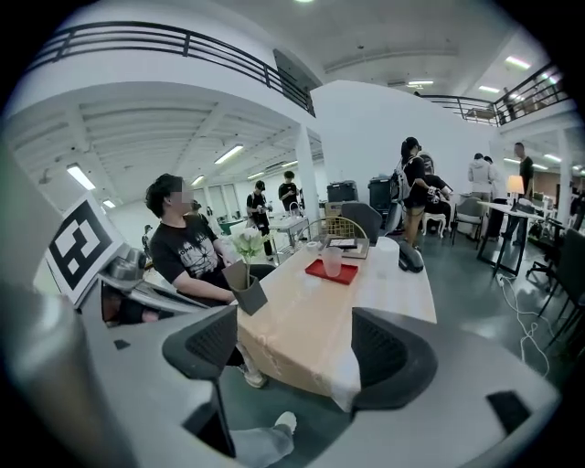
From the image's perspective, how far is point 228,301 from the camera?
2.217 ft

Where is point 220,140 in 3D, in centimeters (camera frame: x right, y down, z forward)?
(-158.8, -216.0, 246.5)

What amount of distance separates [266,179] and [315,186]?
320.8 cm

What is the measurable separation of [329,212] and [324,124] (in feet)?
7.05

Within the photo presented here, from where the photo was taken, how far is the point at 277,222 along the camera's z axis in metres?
2.55

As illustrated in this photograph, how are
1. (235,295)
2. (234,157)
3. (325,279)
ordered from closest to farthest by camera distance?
(235,295) < (325,279) < (234,157)

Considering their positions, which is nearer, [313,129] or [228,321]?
[228,321]

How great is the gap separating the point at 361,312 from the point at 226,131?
130.27 inches

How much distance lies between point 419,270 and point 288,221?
7.091 feet

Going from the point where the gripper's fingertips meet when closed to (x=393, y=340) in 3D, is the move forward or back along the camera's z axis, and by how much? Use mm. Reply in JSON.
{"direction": "back", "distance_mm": 64}

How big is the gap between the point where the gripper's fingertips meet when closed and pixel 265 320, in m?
0.34

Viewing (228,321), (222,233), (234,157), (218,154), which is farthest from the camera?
(222,233)

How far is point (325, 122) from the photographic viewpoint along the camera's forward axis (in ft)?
8.57

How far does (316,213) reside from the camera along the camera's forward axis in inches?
108.80

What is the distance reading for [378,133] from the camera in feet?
7.01

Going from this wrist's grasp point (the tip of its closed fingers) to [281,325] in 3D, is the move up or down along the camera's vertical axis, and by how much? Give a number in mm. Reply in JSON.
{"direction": "down", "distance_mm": 190}

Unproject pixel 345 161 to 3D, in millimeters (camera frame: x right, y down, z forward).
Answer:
(1163, -1687, 2689)

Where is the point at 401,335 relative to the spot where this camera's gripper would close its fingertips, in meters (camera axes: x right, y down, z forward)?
(0.052, -0.013, -0.065)

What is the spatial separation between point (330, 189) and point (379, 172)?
1112 millimetres

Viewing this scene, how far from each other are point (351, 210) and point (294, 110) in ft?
7.86

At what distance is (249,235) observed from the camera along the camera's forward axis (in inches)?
18.21

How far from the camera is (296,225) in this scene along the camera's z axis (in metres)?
2.44

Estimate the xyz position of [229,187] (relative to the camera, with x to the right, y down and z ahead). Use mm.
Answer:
(-2412, -1933, 4851)

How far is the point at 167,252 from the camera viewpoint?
57.1 centimetres

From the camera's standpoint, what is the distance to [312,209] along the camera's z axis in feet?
9.04

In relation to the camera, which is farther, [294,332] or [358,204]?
[358,204]

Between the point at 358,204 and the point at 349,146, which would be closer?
the point at 358,204
